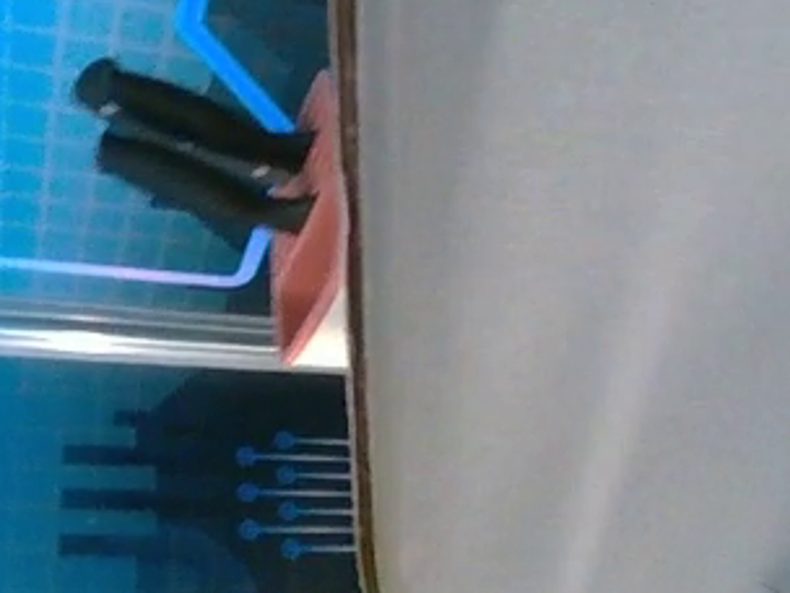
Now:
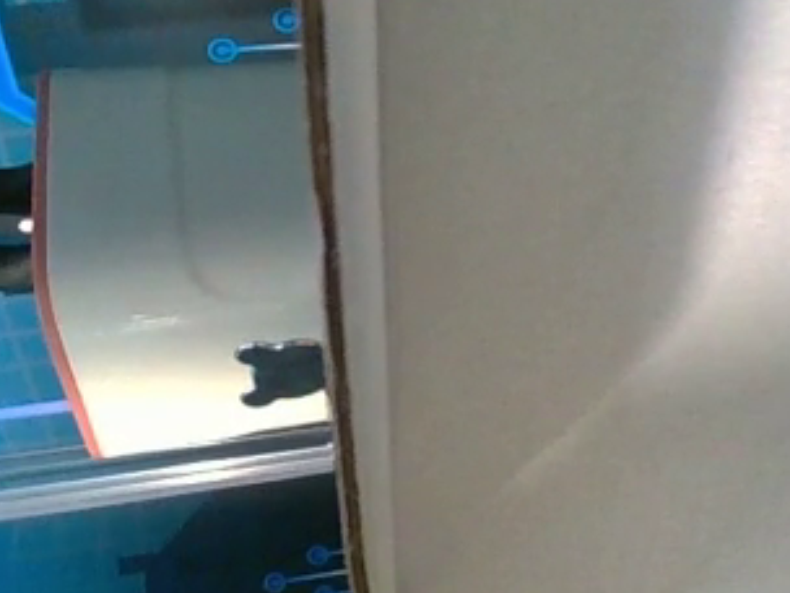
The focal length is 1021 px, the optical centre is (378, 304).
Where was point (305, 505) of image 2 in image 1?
[277, 395]
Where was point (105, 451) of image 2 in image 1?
[298, 360]
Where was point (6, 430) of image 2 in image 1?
[39, 279]
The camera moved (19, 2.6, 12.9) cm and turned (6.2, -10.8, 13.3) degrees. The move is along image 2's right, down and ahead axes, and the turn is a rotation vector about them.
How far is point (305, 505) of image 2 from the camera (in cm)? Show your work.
Match in image 1: (277, 395)
Lens distortion: small
Corrected for the turn = (277, 395) rotated by (-6.2, 10.8, -13.3) degrees = (506, 506)
Shift in x = 506 - 305 = 201 px
Pixels from centre = 506 - 378 = 128 px
Depth = (focal length * move right - pixels from centre * move ahead) / shift = (1021 * 19 - 128 * 12.9) / 201 = (19399 - 1651.2) / 201 = 17747.8 / 201 = 88.3 cm
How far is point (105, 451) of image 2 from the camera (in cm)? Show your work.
Match in image 1: (298, 360)
Lens distortion: small
Corrected for the turn = (298, 360) rotated by (-6.2, 10.8, -13.3) degrees = (518, 466)
Shift in x = 518 - 105 = 413 px
Pixels from centre = 518 - 378 = 140 px
Depth = (focal length * move right - pixels from centre * move ahead) / shift = (1021 * 19 - 140 * 12.9) / 413 = (19399 - 1806) / 413 = 17593 / 413 = 42.6 cm
